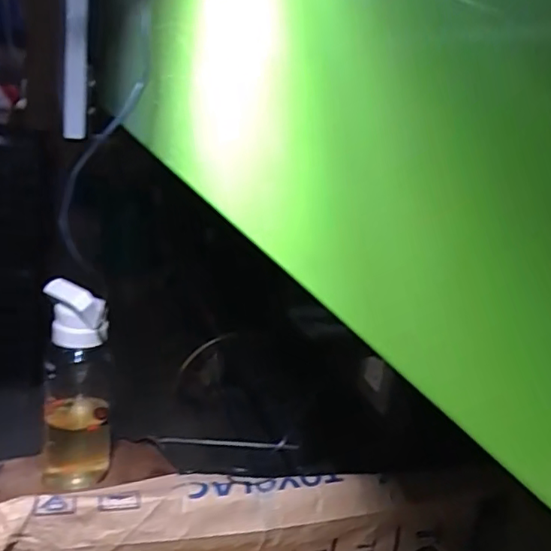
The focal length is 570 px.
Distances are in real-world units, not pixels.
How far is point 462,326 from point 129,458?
1.776 feet

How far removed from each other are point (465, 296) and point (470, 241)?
0.360 feet

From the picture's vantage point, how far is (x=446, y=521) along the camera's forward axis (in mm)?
685

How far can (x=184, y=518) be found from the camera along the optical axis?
0.593m

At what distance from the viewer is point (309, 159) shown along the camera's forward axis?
639 mm

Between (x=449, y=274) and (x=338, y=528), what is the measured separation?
0.385m

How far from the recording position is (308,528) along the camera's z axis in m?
0.628

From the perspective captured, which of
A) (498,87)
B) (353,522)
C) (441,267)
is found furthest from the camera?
(441,267)

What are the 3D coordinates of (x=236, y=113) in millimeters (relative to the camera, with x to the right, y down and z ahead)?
(-38, -158, 553)

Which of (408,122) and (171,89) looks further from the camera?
(408,122)

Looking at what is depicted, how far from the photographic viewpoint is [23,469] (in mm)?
783

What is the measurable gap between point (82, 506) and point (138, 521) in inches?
2.30

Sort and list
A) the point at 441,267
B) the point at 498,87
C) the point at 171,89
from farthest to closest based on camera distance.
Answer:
the point at 441,267, the point at 498,87, the point at 171,89

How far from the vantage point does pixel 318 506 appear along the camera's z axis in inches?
25.04

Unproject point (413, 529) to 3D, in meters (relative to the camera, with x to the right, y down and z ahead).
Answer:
(0.166, 0.306, 0.682)

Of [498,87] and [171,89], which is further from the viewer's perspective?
[498,87]

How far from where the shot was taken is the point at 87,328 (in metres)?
0.714

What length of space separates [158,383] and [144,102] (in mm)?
1037

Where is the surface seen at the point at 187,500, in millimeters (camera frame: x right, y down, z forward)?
(-93, 237, 596)

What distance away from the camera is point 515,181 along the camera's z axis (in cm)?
69.4

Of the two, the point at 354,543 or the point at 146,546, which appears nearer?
the point at 146,546

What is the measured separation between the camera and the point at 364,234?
2.538ft

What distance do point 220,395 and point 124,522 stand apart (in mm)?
855
